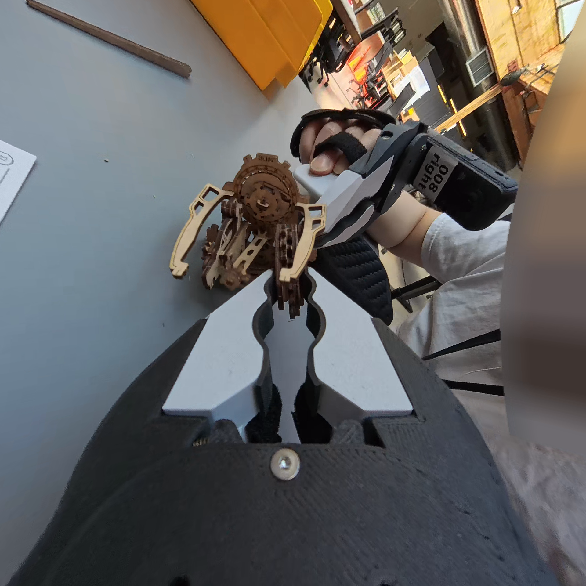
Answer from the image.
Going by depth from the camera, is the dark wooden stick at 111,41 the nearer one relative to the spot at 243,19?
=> Yes
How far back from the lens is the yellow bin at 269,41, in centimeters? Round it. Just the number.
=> 28
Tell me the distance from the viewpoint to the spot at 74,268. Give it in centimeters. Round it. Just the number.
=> 11
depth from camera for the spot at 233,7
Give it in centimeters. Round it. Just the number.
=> 27
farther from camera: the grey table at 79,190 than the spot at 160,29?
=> No
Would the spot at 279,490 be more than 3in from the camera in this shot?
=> No
